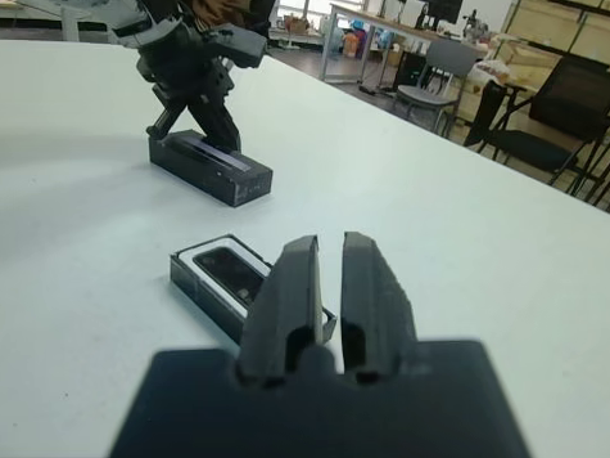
> Give me the range from the camera to the spot at (574, 10). I need it in millimeters.
2467 mm
> Find the distance between the spot at (19, 259) and the spot at (452, 107). I need it in millimeters.
3061 mm
> farther from camera: the spot at (91, 453) or the spot at (420, 274)?
the spot at (420, 274)
> Is the spot at (482, 220) located more distant from the camera compared to the spot at (19, 259)?
yes
